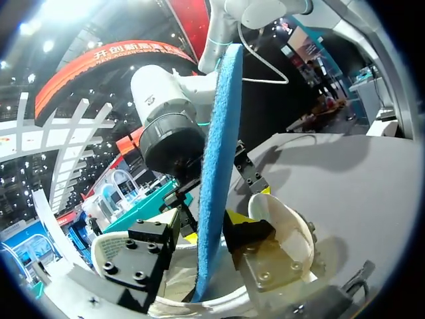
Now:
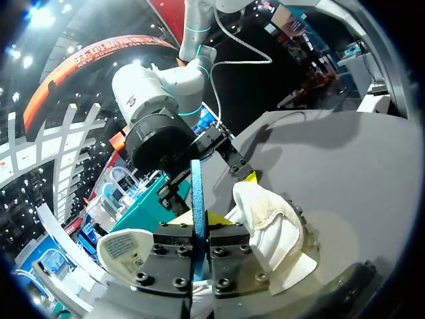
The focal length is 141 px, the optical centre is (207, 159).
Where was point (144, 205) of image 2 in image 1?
[143, 210]
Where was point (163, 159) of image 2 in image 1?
[178, 162]
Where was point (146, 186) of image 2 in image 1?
[146, 194]
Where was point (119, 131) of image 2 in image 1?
[127, 135]
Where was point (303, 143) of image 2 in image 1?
[313, 165]
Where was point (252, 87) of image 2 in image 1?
[264, 108]
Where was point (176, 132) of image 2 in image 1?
[194, 136]
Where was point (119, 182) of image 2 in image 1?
[119, 185]
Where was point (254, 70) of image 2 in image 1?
[267, 91]
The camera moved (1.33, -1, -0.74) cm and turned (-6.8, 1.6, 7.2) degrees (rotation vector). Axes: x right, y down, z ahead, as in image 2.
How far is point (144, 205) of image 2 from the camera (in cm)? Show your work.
Same point in image 1: (143, 210)
Lens distortion: too large to triangulate
Depth ≈ 39.2 cm
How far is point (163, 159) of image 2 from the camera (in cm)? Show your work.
Same point in image 1: (178, 162)
Lens distortion: small
With the camera's turn undone = (178, 162) rotated by (6.8, -1.6, -7.2) degrees = (173, 149)
Parallax in x = 173 - 163 = 10 px
Pixels from centre = 173 - 207 = -34 px
Depth = (focal length × move right - pixels from centre × move ahead) / parallax = (141 × 1.33 - (-34) × (-0.74)) / 10 = (187.53 - 25.16) / 10 = 162.37 / 10 = 16.2 cm
